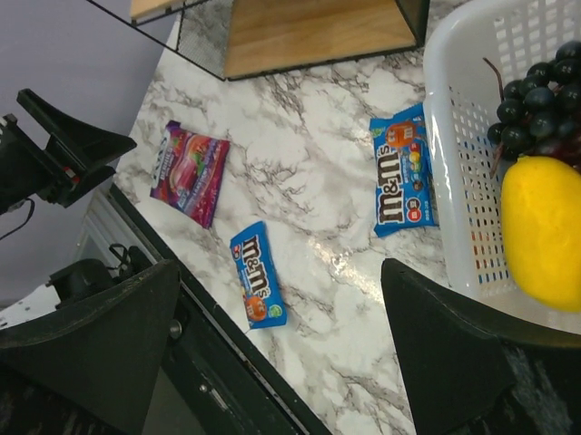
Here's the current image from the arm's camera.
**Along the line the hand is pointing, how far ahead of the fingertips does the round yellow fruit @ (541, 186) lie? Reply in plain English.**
The remaining forward travel before the fingers are even with the round yellow fruit @ (541, 186) is 9.9 centimetres.

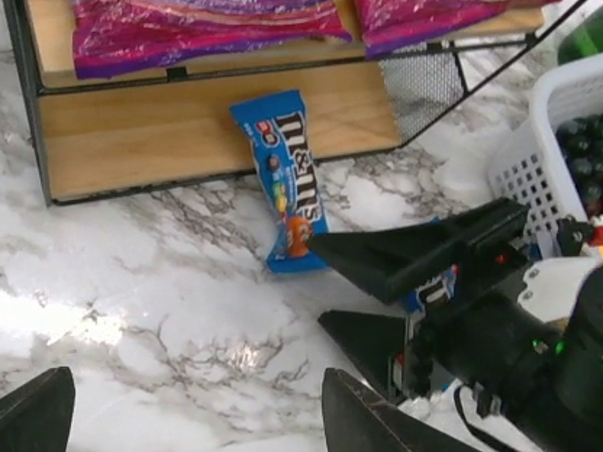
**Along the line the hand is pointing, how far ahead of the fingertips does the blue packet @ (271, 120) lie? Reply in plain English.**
The remaining forward travel before the fingers are even with the blue packet @ (271, 120) is 29.1 centimetres.

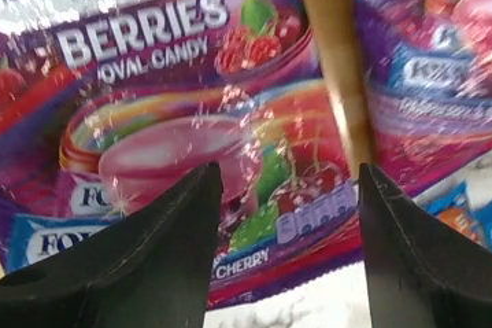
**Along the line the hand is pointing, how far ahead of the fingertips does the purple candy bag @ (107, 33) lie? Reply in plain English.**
The remaining forward travel before the fingers are even with the purple candy bag @ (107, 33) is 4.2 centimetres.

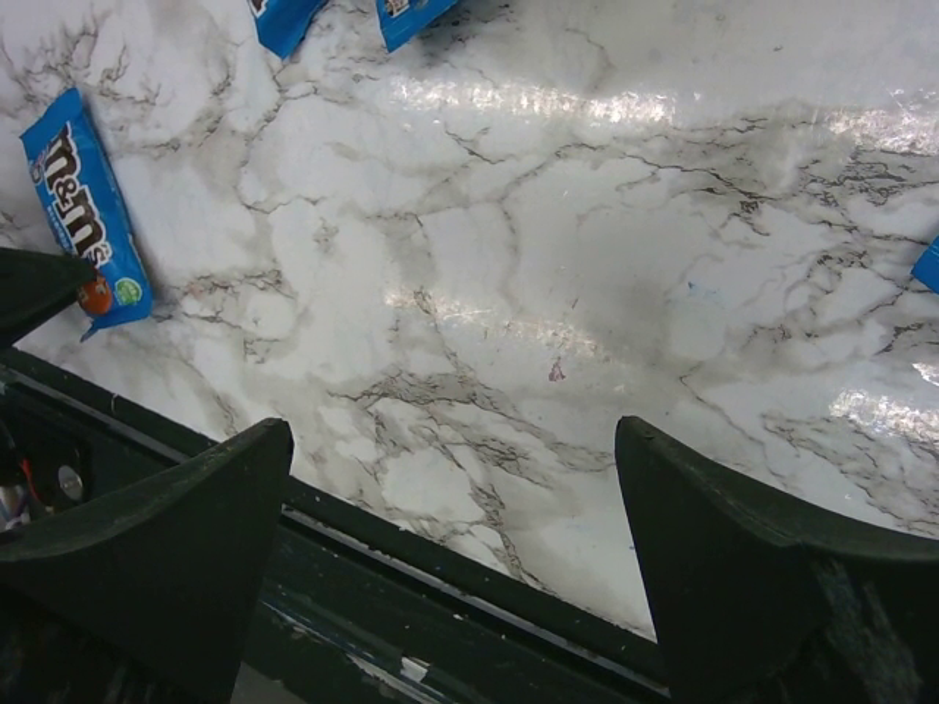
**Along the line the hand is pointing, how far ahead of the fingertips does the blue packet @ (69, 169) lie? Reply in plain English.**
The remaining forward travel before the fingers are even with the blue packet @ (69, 169) is 21.2 centimetres.

